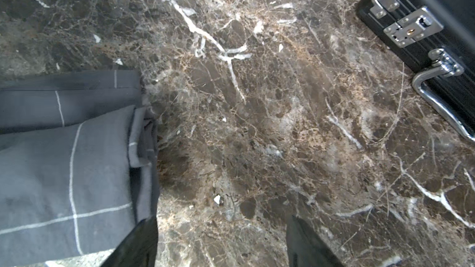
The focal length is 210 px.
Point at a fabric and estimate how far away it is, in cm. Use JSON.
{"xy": [42, 185], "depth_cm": 13.3}
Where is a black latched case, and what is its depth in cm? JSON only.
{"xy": [441, 3], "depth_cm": 18.7}
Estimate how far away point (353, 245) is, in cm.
20.2
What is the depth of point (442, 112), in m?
0.236
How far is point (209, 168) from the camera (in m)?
0.192
